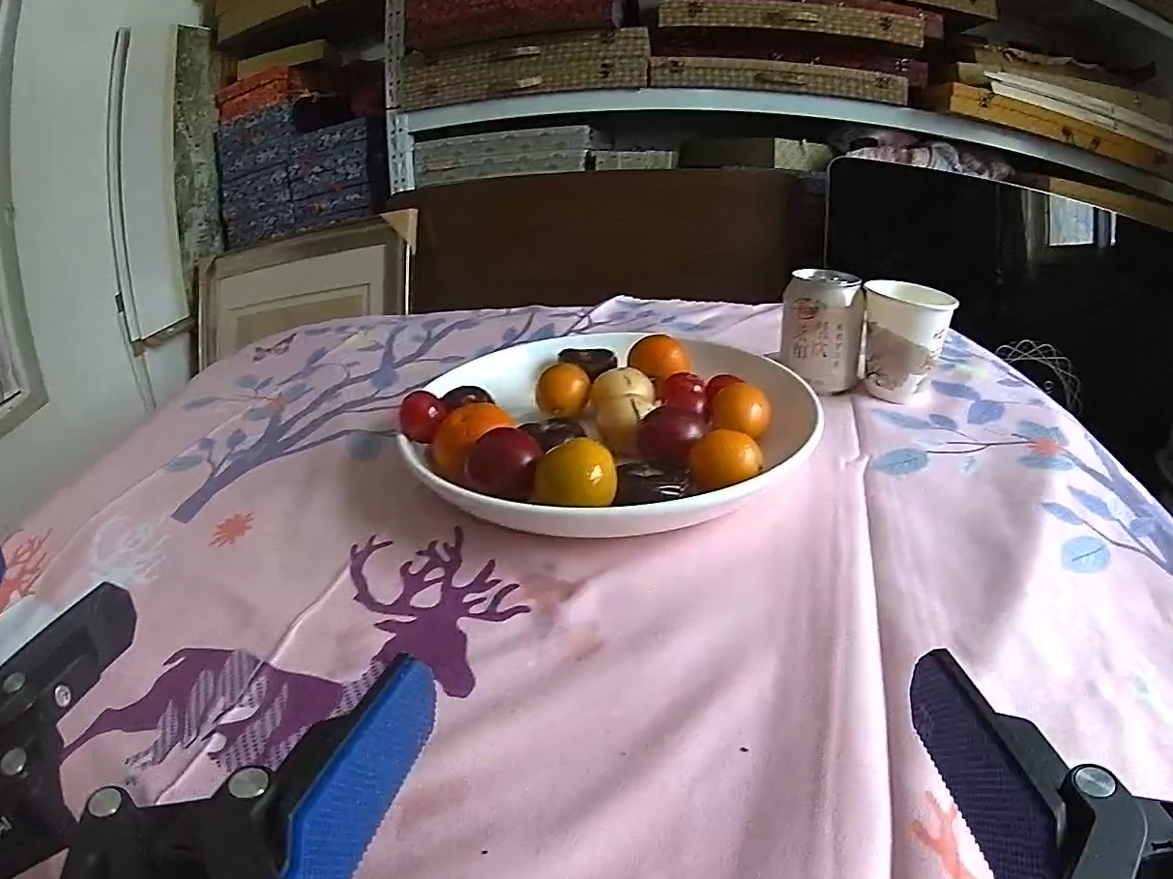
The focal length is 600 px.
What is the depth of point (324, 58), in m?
1.060
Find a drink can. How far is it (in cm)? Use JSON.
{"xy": [824, 304], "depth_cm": 41.6}
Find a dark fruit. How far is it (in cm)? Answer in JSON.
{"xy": [502, 461], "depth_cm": 27.0}
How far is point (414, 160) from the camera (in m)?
1.097
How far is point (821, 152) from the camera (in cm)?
113.9
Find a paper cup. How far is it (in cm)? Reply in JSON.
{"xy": [904, 317], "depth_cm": 39.5}
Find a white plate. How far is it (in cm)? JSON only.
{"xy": [507, 373], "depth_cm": 42.8}
